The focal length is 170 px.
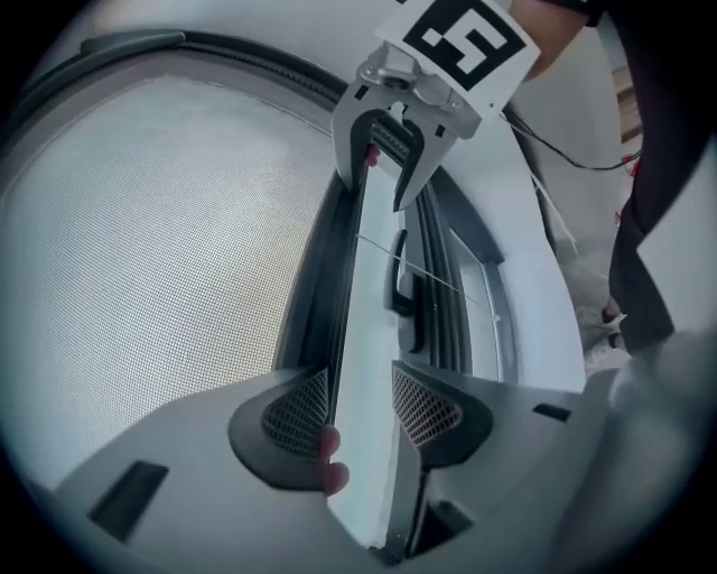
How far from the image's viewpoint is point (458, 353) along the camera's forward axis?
19.0 cm

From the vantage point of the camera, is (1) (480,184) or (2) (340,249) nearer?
(2) (340,249)

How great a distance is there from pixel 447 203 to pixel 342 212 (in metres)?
0.537

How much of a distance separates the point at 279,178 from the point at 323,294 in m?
0.201

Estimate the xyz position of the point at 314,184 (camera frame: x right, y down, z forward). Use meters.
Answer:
(-0.072, -0.161, 0.245)

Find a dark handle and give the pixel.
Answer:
(399, 287)

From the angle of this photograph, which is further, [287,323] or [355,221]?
[355,221]

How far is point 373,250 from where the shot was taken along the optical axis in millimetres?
273

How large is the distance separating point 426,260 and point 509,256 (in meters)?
0.790

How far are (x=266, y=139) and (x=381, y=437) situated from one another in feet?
1.588

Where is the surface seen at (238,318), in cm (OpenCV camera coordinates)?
(-11.1, 3.2, 13.4)

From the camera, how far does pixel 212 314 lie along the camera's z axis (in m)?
0.121

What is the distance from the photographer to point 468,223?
23.06 inches

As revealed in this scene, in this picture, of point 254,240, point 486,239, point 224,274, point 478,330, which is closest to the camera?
point 224,274

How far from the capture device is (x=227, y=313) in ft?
0.427

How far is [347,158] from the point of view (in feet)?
0.446

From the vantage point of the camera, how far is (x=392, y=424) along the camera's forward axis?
186mm

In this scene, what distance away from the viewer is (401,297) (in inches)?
8.53
